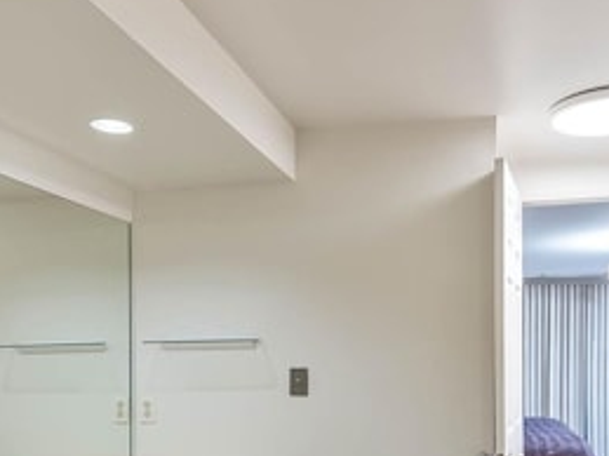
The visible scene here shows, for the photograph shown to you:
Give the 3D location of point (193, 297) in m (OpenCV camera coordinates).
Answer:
(-0.49, 0.33, 3.04)

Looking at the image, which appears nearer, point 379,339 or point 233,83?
point 233,83

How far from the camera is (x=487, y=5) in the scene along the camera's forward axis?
190cm

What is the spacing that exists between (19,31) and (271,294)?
1562 millimetres

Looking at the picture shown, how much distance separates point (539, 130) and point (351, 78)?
96 cm

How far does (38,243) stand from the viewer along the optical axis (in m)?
2.70

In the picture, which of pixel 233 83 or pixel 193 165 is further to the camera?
pixel 193 165

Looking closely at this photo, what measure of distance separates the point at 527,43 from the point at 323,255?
1231 millimetres

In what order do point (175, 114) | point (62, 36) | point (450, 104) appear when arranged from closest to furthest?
point (62, 36) → point (175, 114) → point (450, 104)

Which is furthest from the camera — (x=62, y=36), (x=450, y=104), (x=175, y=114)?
(x=450, y=104)

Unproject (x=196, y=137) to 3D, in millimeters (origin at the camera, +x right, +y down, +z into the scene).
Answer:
(-363, -301, 2400)

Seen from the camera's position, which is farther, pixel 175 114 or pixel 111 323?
pixel 111 323

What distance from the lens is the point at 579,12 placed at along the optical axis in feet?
6.23

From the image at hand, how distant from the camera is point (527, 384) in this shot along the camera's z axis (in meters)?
7.64

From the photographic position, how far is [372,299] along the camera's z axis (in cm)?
280

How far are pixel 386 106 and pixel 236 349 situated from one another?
1238 mm

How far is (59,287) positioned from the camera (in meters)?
2.81

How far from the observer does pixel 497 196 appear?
250cm

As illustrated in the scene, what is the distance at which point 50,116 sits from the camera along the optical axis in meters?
2.23

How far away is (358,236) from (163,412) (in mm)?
1208

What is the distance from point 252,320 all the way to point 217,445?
59cm

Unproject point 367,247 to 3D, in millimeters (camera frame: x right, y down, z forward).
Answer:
(287, 97, 2839)

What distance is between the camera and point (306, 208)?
9.65 ft
